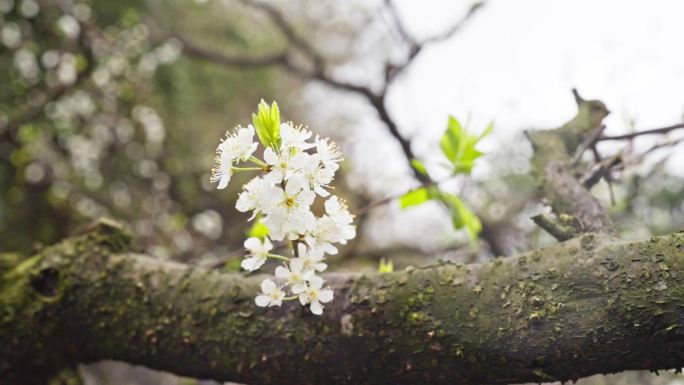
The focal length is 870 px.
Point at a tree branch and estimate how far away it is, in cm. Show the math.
Position in the image: (562, 170)
Edge pixels: (570, 234), (574, 90)
Span in the image = sqrt((574 - 570)**2 + (234 - 90)**2) = 144 px
True span ~ 8.7 cm
Depth = focal length * true span / span in the image = 870 * 8.7 / 144 = 52.6 cm
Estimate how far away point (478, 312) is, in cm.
42.2
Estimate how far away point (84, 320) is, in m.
0.51
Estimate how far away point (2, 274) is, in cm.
54.3
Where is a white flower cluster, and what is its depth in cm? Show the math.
Position in the image: (287, 205)
Edge pixels: (263, 103), (313, 313)
Span in the image = sqrt((313 - 263)**2 + (313 - 103)**2) = 216 px
True span ~ 10.2 cm
Depth = focal length * true span / span in the image = 870 * 10.2 / 216 = 41.1 cm
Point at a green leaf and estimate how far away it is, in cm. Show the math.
Position in the image: (461, 146)
Edge pixels: (457, 119), (463, 172)
Span in the image = sqrt((463 - 457)**2 + (172 - 119)**2) = 53 px
True span ~ 3.3 cm
Depth = focal length * true span / span in the image = 870 * 3.3 / 53 = 54.2 cm
